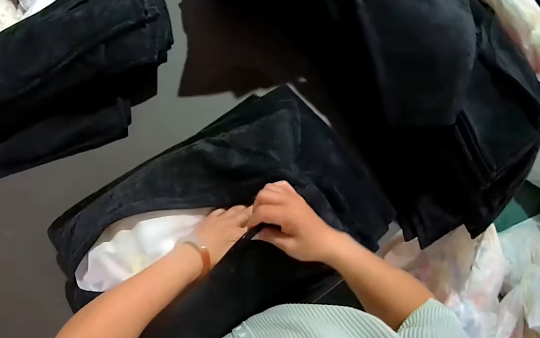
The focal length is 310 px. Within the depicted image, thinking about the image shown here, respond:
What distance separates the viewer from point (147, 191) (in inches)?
17.42

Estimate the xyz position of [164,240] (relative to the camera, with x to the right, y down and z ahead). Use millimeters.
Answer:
(-151, 107, 427)

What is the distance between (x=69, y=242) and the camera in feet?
1.434

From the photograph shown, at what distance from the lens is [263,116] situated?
21.48 inches

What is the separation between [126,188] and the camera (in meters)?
0.455

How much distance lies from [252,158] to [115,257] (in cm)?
25.8

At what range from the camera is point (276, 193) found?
386mm

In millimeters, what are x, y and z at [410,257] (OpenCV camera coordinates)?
(550, 326, 1063)

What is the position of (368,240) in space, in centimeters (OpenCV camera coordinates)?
(17.7, 12.2, 51.5)

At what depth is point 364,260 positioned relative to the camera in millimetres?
369

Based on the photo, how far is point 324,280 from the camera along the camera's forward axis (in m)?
0.512

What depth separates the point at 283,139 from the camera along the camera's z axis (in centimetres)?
50.6

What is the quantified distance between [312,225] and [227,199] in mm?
146

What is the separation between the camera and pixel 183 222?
0.444 metres
